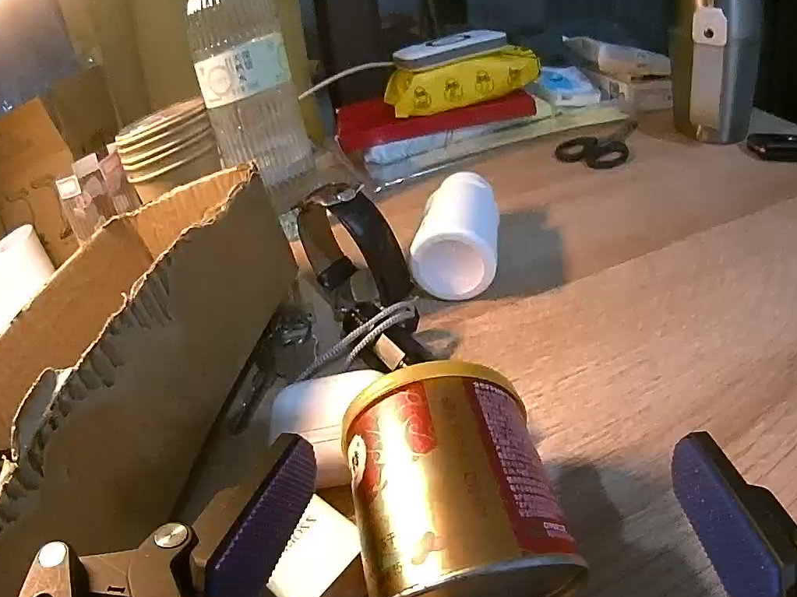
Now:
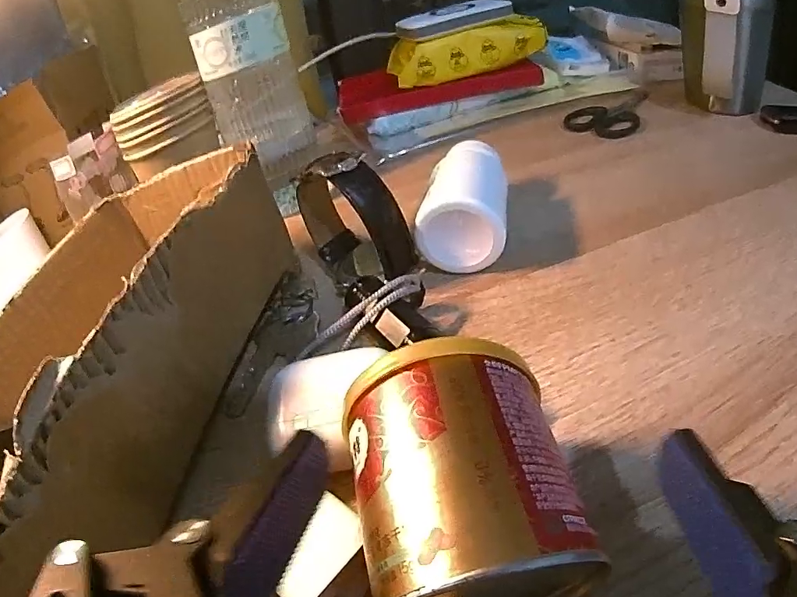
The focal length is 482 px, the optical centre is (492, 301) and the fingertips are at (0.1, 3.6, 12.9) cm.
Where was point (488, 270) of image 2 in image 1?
[480, 297]
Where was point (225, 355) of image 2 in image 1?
[226, 373]
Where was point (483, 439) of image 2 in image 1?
[472, 453]
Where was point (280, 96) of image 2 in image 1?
[280, 123]
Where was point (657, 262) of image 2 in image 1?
[642, 290]
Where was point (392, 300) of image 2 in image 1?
[388, 326]
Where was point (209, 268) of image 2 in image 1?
[211, 286]
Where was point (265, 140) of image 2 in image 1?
[266, 166]
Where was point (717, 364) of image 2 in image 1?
[699, 386]
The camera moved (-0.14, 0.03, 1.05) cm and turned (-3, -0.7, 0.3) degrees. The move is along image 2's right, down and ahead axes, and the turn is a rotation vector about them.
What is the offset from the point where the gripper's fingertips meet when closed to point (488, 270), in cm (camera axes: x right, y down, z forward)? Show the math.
Match in image 1: (480, 297)
Lens distortion: small
With the camera's turn undone = (480, 297) rotated by (3, 0.7, -0.3) degrees = (486, 272)
Shift in x = 486 - 488 = -2 px, too small to triangulate
Estimated depth: about 23.1 cm
Right of the camera = (x - centre x) * depth / focal length = (488 - 492) * 23.1 / 482 = -0.2 cm
Down from the camera = (y - centre y) * depth / focal length = (270 - 301) * 23.1 / 482 = -1.5 cm
From the fingertips = (right, down, depth) - fingertips = (-0.2, -1.5, 23.1) - (0.1, 3.6, 12.9) = (-0.3, -5.1, 10.2) cm
Between the fingers? no
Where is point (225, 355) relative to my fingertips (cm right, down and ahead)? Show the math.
Match in image 1: (226, 373)
Lens distortion: too large to triangulate
Estimated depth: about 17.6 cm
Right of the camera: about -11.0 cm
Down from the camera: about 2.2 cm
From the fingertips = (right, down, depth) - fingertips = (-11.0, 2.2, 17.6) - (0.1, 3.6, 12.9) = (-11.1, -1.4, 4.7) cm
Between the fingers? no
